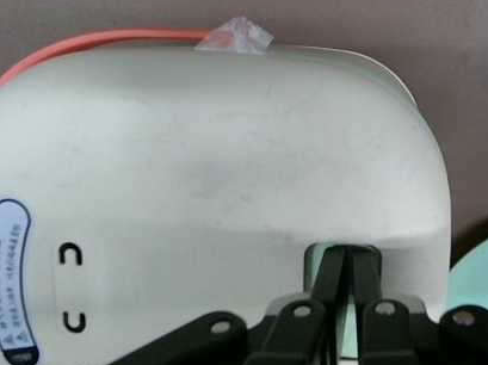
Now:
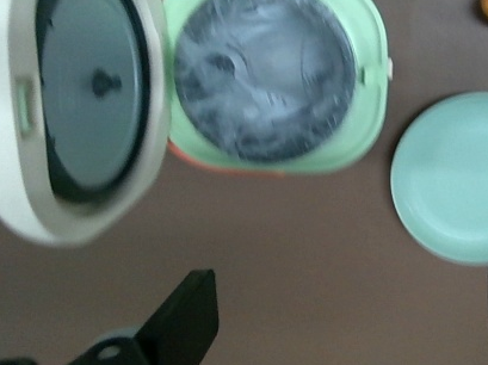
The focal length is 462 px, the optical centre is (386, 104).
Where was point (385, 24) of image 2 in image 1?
[419, 102]
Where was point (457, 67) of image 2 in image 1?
out of view
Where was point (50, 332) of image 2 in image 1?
out of view
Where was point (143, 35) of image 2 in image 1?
out of view
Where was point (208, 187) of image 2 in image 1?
hidden
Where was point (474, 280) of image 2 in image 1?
out of view
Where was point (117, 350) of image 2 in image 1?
on the gripper
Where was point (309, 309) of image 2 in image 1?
out of view
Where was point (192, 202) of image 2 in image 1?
hidden
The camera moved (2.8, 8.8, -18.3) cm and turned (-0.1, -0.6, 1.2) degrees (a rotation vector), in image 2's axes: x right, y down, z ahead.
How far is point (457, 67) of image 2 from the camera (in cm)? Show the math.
In image 1: out of view, so can't triangulate
Depth by eye ≈ 51.9 cm
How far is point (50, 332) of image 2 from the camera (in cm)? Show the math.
In image 1: out of view, so can't triangulate
Depth by eye ≈ 59.0 cm
